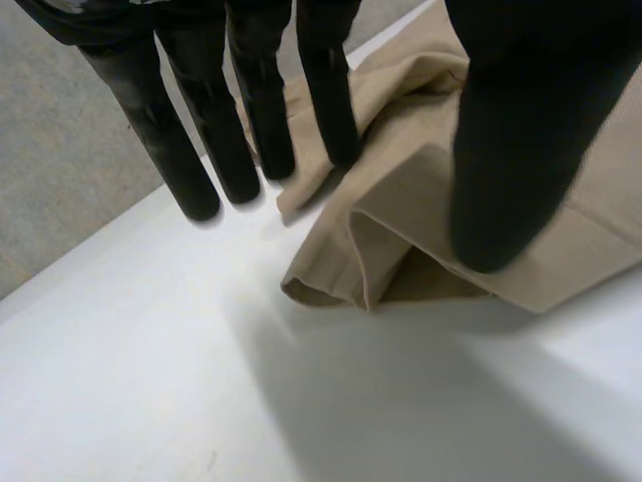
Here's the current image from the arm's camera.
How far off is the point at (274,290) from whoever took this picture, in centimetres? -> ~24 cm
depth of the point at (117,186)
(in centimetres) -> ~63 cm
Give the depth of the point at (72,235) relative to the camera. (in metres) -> ~0.63 m
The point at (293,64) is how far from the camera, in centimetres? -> ~69 cm
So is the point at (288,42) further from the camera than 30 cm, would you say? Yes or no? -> yes
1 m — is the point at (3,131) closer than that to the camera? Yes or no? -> yes
